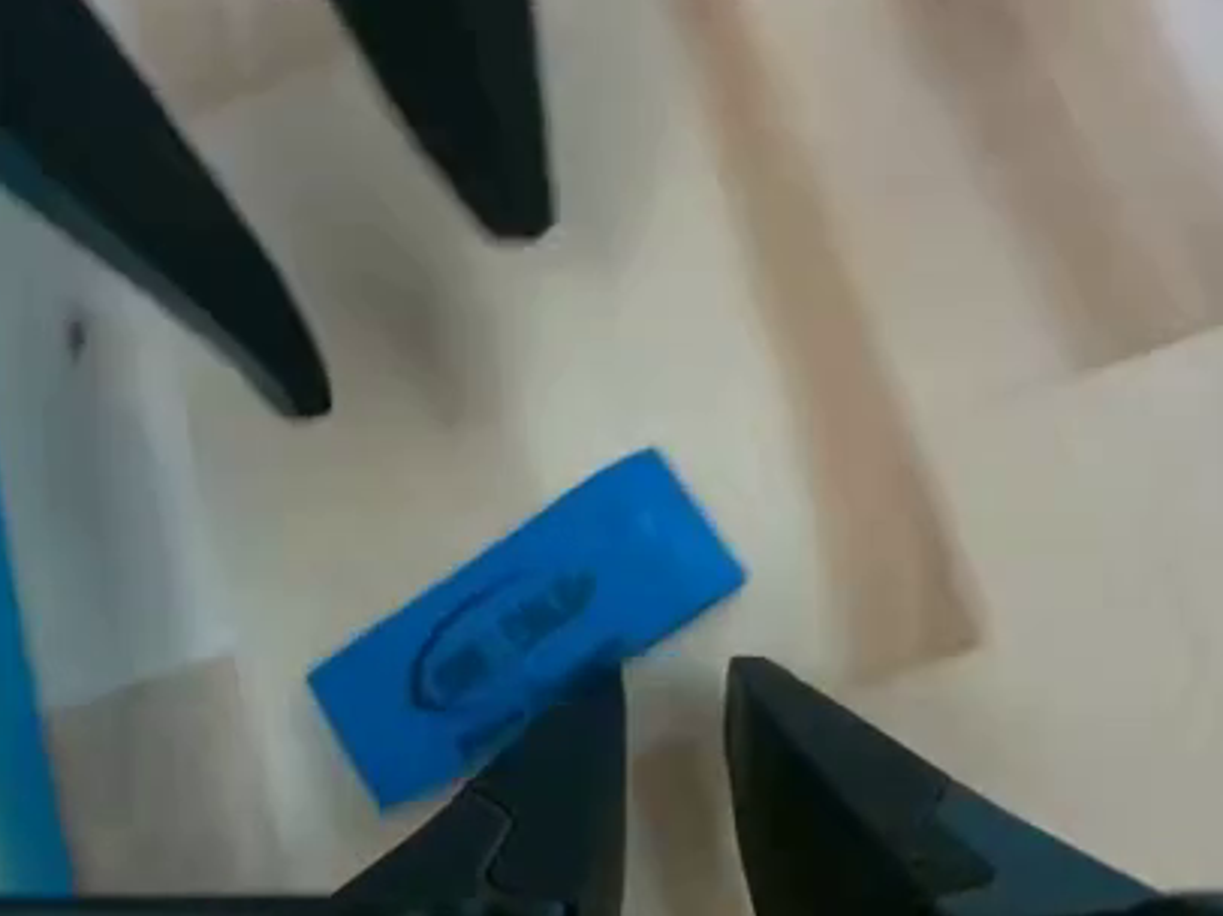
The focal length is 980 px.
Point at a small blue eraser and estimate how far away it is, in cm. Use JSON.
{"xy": [609, 570], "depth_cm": 11.2}
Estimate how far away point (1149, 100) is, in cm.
11.4
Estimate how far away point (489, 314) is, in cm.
12.5
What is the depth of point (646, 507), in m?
0.112
